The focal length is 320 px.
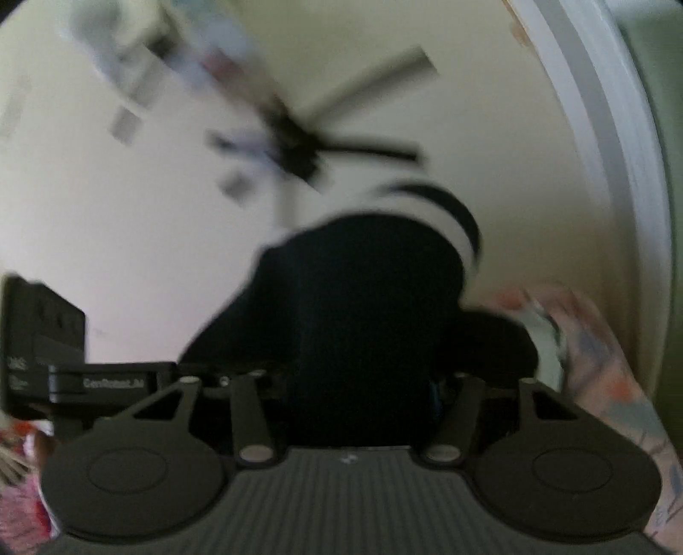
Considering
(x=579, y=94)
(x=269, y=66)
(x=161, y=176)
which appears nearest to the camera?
(x=579, y=94)

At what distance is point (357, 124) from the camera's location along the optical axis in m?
0.25

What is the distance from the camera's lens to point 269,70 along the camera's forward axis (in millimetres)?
232

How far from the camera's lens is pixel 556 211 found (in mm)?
253

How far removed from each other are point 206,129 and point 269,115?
0.07 metres

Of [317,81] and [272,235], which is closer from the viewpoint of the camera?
[317,81]

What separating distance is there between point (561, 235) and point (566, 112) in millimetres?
122

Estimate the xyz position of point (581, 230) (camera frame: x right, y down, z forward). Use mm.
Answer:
(235, -57, 254)

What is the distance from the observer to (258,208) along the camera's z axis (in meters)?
0.30

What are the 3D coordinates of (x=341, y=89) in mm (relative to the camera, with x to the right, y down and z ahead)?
(-7, -169, 236)

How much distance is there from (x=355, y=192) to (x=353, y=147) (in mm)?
42

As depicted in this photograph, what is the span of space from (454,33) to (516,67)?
0.06 m

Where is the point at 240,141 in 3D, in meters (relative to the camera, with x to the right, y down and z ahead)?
(-0.104, -0.139, 0.269)

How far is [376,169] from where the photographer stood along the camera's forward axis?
0.874 ft

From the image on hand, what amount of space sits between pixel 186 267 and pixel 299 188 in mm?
177

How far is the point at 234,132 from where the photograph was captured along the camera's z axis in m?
0.27

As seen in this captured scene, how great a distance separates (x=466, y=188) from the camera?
26.1cm

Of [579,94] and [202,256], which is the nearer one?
[579,94]

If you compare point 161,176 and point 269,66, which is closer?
point 269,66

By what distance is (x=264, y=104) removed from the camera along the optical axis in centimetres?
24.7

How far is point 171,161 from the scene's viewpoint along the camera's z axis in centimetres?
28.7

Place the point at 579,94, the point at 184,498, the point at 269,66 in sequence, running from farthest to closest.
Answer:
the point at 269,66 > the point at 579,94 > the point at 184,498

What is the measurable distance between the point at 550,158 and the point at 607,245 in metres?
0.12
